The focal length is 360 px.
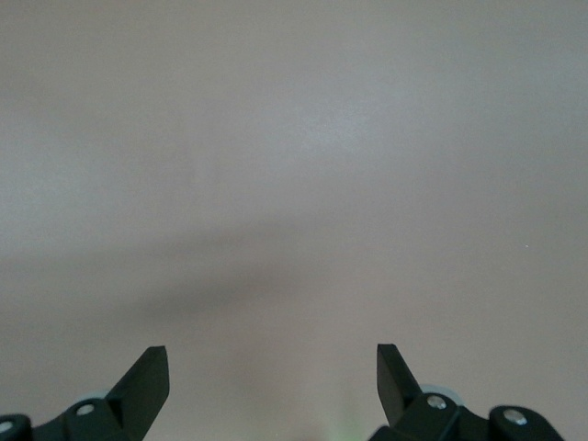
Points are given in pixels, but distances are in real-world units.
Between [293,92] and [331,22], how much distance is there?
0.127 meters

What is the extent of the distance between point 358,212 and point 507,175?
26.9cm

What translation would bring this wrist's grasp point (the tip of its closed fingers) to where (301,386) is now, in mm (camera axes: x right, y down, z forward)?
(21, 254, 511)

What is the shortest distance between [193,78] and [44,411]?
68.4 cm

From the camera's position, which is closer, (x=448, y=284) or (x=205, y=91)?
(x=205, y=91)

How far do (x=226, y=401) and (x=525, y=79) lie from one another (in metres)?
0.790

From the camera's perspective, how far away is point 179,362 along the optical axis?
666 millimetres

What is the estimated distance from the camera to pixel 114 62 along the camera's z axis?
0.585m

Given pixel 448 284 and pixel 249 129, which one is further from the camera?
pixel 448 284

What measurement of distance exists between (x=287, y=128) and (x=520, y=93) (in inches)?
15.79

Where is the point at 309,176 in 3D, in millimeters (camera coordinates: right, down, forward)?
(22, -78, 617)

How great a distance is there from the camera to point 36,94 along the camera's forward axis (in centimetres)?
59.1

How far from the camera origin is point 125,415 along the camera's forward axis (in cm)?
11.5

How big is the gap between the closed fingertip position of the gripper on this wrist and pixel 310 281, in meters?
0.485

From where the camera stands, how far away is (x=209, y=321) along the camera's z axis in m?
0.655

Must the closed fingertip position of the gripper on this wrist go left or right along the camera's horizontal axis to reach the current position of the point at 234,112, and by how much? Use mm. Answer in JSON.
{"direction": "left", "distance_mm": 93}

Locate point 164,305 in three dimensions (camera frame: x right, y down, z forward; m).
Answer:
(-0.241, 0.153, 0.649)

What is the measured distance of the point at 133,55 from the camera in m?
0.583

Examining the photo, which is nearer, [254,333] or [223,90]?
[223,90]

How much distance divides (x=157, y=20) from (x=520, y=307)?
81.2 cm

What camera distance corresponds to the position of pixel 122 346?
66.0cm

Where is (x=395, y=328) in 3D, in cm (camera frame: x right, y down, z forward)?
(18.4, 19.8, 65.9)

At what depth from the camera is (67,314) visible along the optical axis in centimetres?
64.9

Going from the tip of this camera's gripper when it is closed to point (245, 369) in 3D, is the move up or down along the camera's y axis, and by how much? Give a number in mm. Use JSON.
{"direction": "down", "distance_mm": 220}

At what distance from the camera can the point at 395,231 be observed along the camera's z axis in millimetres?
632
